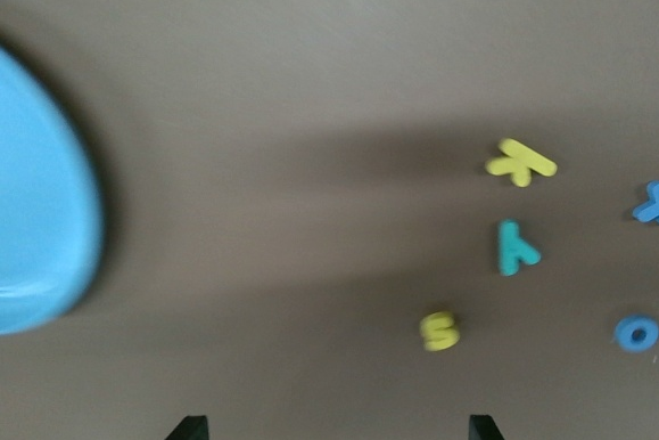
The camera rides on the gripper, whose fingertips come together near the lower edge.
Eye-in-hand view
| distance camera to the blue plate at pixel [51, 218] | 26.8 centimeters. |
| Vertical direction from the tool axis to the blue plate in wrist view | Up. |
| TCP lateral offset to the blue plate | Left: 18.4 centimeters. |
